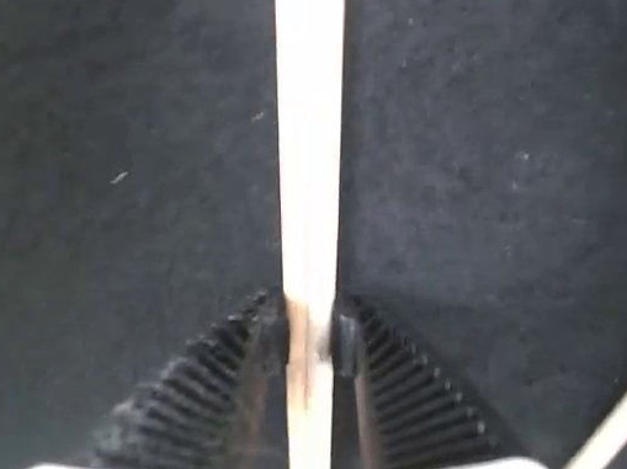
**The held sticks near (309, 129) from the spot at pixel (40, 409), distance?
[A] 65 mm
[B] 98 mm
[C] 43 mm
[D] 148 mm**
[B]

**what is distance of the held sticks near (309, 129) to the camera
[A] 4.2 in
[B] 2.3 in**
[A]

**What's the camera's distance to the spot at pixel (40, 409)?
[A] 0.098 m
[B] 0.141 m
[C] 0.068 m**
[B]

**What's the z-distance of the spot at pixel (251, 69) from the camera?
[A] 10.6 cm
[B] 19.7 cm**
[A]

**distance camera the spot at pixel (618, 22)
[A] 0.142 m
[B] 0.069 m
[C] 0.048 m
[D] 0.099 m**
[D]

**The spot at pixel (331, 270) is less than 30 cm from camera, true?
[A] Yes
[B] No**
[A]

